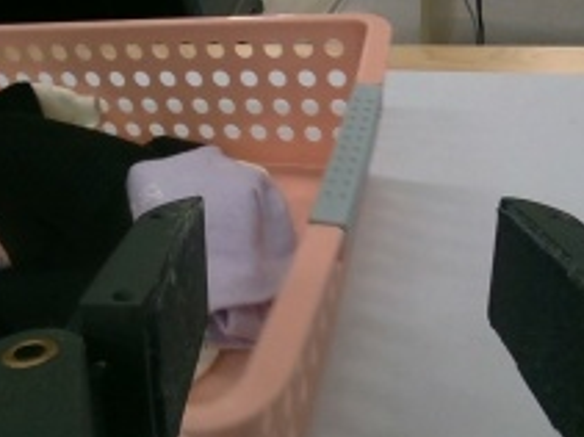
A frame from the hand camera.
Input: Estimate how far the point at (488,117) lies from the point at (120,37) in the physical scene. I need it in inches. Just the number.
Output: 8.1
Input: How far into the scene is the point at (40,62), counting from the camera (inches)? Just the number.
Output: 12.8
Input: What's the range from the camera to the point at (37,159) (inches)? Just the number.
Output: 10.1
Input: From this vantage point, how far off is the point at (308,142) (inches)? Just the number.
Output: 12.3
Input: What distance is the point at (488,117) from the camera at (inches)? Just the number.
Output: 13.5
Input: I want to know how far the point at (120,37) is from the camera. I need it in inches. Just the number.
Output: 11.9
Input: Find the depth of the point at (261,56). I need it in inches. Just the number.
Output: 11.4
Input: Work out how far the point at (125,53) is from the camera's viewpoint. I need it in inches. Just the number.
Output: 12.1
